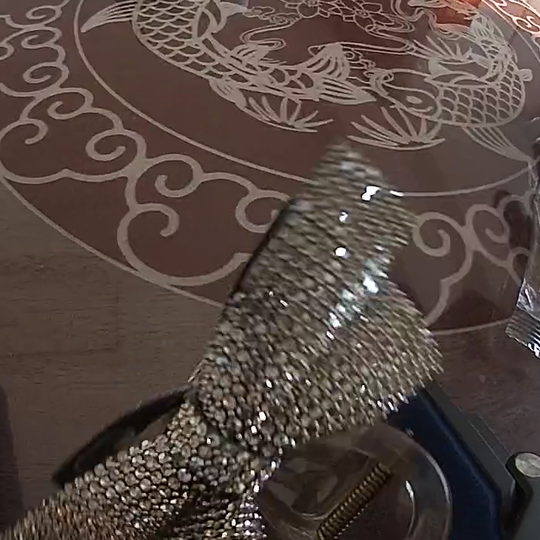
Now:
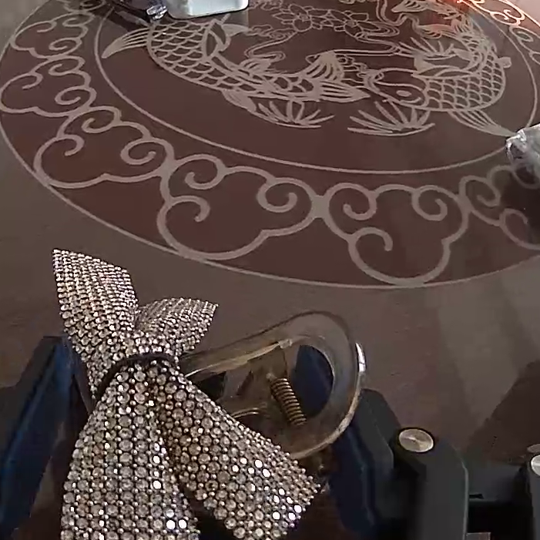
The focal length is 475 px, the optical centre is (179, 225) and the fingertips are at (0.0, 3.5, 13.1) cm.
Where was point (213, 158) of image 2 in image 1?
[190, 160]
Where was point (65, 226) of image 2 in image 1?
[15, 229]
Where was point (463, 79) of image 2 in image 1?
[480, 90]
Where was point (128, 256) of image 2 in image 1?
[79, 270]
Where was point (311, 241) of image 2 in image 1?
[292, 271]
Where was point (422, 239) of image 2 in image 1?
[419, 277]
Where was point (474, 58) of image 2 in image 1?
[493, 66]
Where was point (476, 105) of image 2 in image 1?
[492, 121]
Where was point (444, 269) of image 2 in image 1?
[440, 315]
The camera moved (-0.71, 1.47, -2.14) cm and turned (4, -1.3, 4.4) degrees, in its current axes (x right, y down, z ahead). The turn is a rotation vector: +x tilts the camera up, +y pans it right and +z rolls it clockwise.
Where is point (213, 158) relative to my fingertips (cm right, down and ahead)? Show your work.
Same point in image 1: (190, 160)
Lens distortion: small
Without the rotation = (190, 160) rotated by (-4, 1.3, -4.4) degrees = (197, 192)
Parallax in y = 192 - 158 = 34 px
Pixels from centre = 192 - 225 = -33 px
Depth = (focal length * move down - pixels from centre * move ahead) / parallax = (475 * 1.47 - (-33) * (-2.14)) / 34 = (698.25 - 70.62) / 34 = 627.63 / 34 = 18.5 cm
Right of the camera = (x - centre x) * depth / focal length = (213 - 179) * 18.5 / 475 = 1.3 cm
Down from the camera = (y - centre y) * depth / focal length = (158 - 225) * 18.5 / 475 = -2.6 cm
Offset = (right, down, depth) - fingertips = (1.3, -2.6, 18.5) - (0.0, 3.5, 13.1) = (1.3, -6.1, 5.4) cm
Between the fingers? no
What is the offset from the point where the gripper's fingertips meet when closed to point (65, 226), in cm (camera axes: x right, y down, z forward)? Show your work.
Same point in image 1: (15, 229)
Lens distortion: small
Without the rotation = (15, 229) rotated by (-4, 1.3, -4.4) degrees = (28, 274)
Parallax in y = 274 - 226 = 48 px
Pixels from centre = 274 - 225 = 49 px
Depth = (focal length * move down - pixels from centre * move ahead) / parallax = (475 * 1.47 - 49 * (-2.14)) / 48 = (698.25 - (-104.86)) / 48 = 803.11 / 48 = 16.7 cm
Right of the camera = (x - centre x) * depth / focal length = (65 - 179) * 16.7 / 475 = -4.0 cm
Down from the camera = (y - centre y) * depth / focal length = (226 - 225) * 16.7 / 475 = 0.0 cm
Offset = (right, down, depth) - fingertips = (-4.0, 0.0, 16.7) - (0.0, 3.5, 13.1) = (-4.0, -3.5, 3.6) cm
Between the fingers? no
